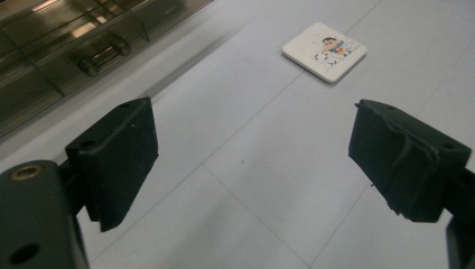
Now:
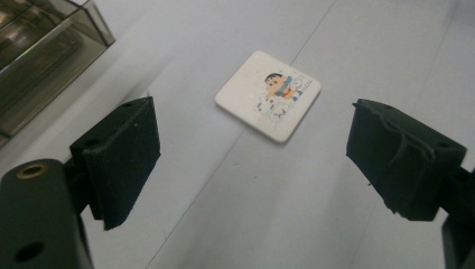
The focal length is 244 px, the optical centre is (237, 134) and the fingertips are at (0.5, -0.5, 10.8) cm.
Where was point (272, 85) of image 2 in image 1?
[327, 44]
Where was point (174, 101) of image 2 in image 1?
[250, 48]
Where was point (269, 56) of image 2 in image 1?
[327, 27]
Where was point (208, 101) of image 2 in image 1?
[277, 50]
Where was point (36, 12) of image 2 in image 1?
out of view
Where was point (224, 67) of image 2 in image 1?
[290, 31]
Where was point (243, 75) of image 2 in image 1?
[305, 36]
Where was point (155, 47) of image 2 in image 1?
[238, 14]
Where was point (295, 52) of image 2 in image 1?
[348, 26]
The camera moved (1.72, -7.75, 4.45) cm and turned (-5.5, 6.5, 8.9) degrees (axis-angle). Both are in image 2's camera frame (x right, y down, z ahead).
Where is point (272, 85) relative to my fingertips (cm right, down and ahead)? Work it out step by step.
In image 1: (327, 44)
Lens distortion: small
With the camera's turn undone = (327, 44) rotated by (5.5, -6.5, -8.9) degrees = (283, 9)
Disparity in y = 9 - 85 = -76 px
Pixels from centre = 9 - 134 = -125 px
Depth = (focal length × move down - pixels from centre × move ahead) / disparity = (244 × (-7.75) - (-125) × 4.45) / (-76) = (-1891 - (-556.25)) / (-76) = -1334.75 / (-76) = 17.6 cm
Right of the camera = (x - centre x) × depth / focal length = (272 - 237) × 17.6 / 244 = 2.5 cm
Down from the camera = (y - centre y) × depth / focal length = (85 - 134) × 17.6 / 244 = -3.5 cm
From the fingertips = (right, down, depth) - fingertips = (2.5, -3.5, 17.6) - (0.5, -0.5, 10.8) = (2.0, -3.0, 6.8) cm
Between the fingers? no
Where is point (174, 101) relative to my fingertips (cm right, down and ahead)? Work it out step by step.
In image 1: (250, 48)
Lens distortion: small
With the camera's turn undone = (250, 48) rotated by (5.5, -6.5, -8.9) degrees = (206, 22)
Disparity in y = 22 - 101 = -79 px
Pixels from centre = 22 - 134 = -112 px
Depth = (focal length × move down - pixels from centre × move ahead) / disparity = (244 × (-7.75) - (-112) × 4.45) / (-79) = (-1891 - (-498.4)) / (-79) = -1392.6 / (-79) = 17.6 cm
Right of the camera = (x - centre x) × depth / focal length = (174 - 237) × 17.6 / 244 = -4.5 cm
Down from the camera = (y - centre y) × depth / focal length = (101 - 134) × 17.6 / 244 = -2.4 cm
From the fingertips = (right, down, depth) - fingertips = (-4.5, -2.4, 17.6) - (0.5, -0.5, 10.8) = (-5.0, -1.9, 6.8) cm
Between the fingers? no
